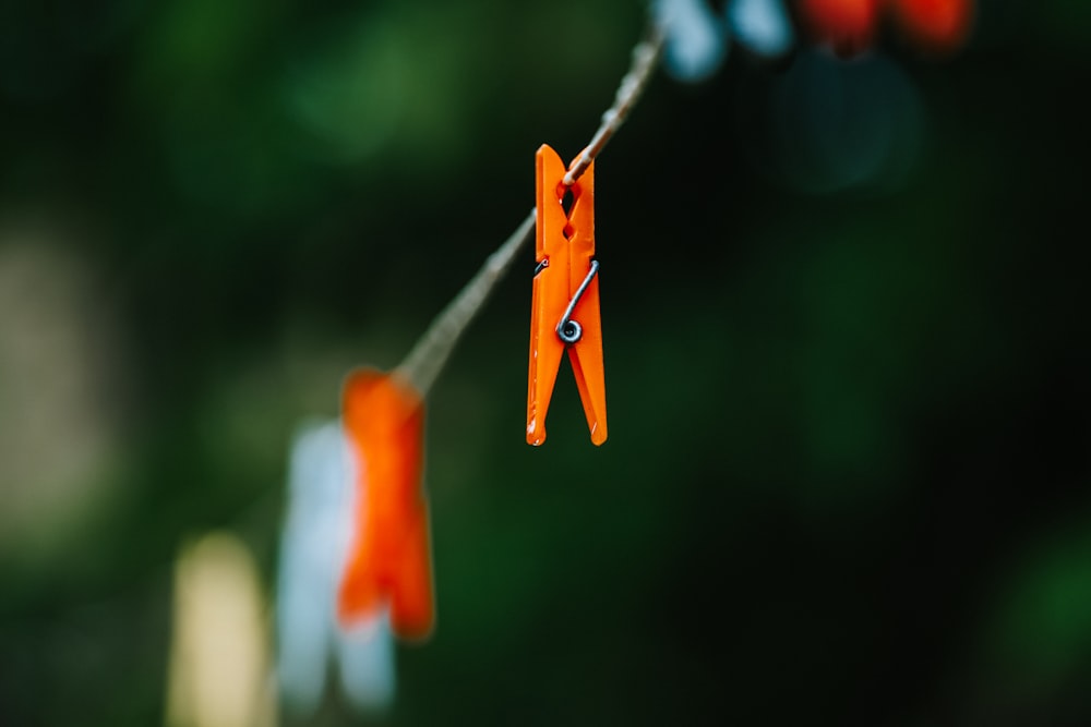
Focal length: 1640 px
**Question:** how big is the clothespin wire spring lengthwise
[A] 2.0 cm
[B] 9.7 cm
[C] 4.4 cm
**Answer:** A

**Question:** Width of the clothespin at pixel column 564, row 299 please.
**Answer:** 1.5 cm

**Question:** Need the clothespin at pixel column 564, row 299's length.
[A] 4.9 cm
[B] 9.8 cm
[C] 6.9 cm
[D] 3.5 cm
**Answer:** C

